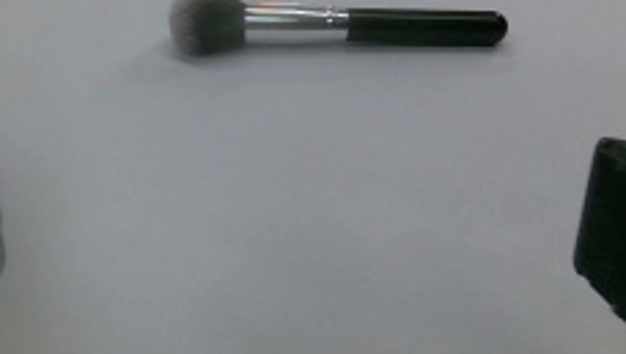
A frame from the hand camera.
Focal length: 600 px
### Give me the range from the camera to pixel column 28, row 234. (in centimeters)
19.7 centimeters

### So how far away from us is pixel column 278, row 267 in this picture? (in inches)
7.7 inches

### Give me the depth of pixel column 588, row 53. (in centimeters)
30.4 centimeters

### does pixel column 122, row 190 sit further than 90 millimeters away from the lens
yes

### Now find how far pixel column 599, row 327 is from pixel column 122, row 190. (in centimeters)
15.9 centimeters

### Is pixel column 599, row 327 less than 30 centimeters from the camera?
yes

